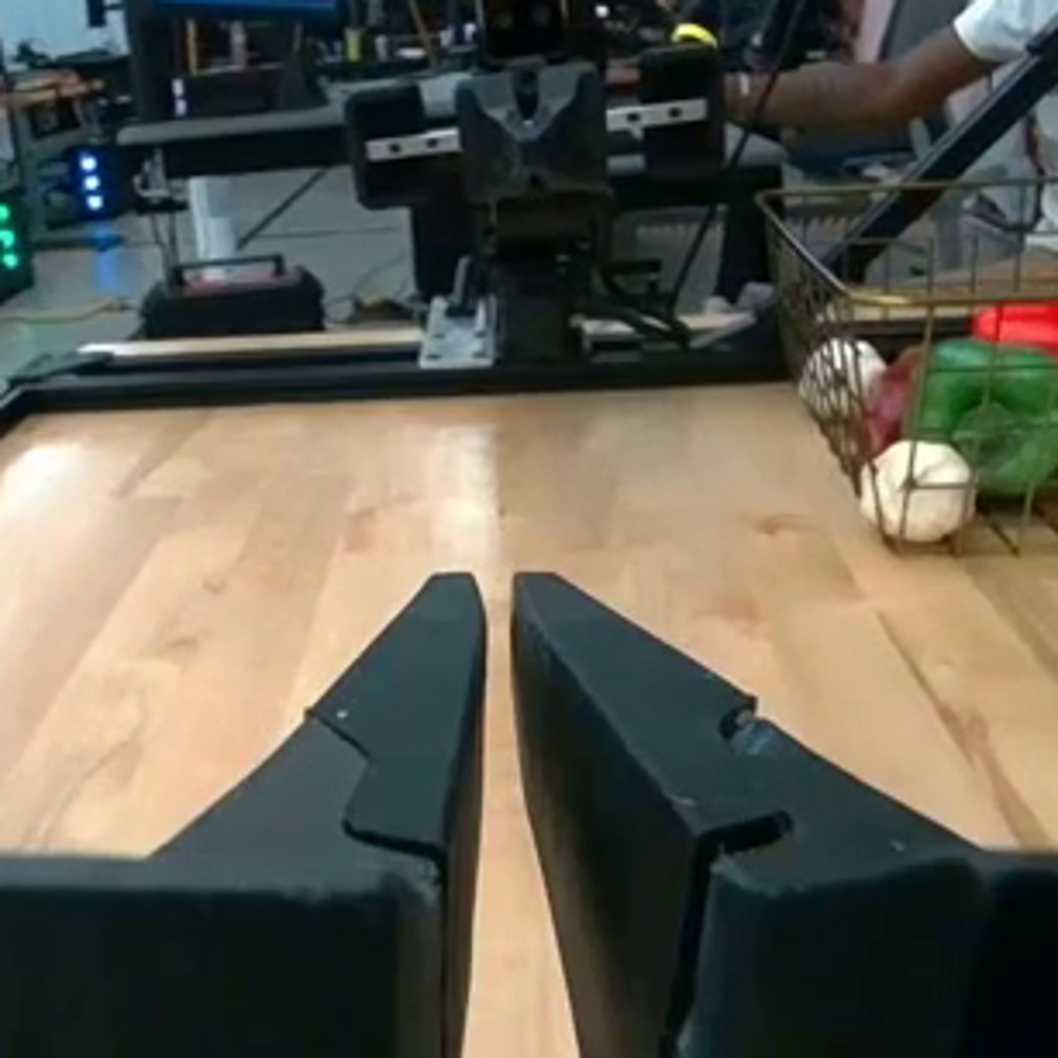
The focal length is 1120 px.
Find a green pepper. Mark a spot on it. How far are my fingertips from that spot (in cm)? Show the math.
Where the fingertips would meet: at (497, 644), depth ≈ 11.0 cm
Green pepper: at (1001, 408), depth ≈ 51.4 cm
Forward = object depth - fingertip depth = 51.4 - 11.0 = 40.4 cm
Right of the fingertips ≈ 27.1 cm
Down from the fingertips ≈ -3.8 cm
Total distance = sqrt(forward^2 + right^2 + down^2) = sqrt(40.4^2 + 27.1^2 + (-3.8)^2) = 48.8 cm
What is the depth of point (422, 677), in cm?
8.2
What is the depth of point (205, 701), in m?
0.434
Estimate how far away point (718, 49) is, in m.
0.592
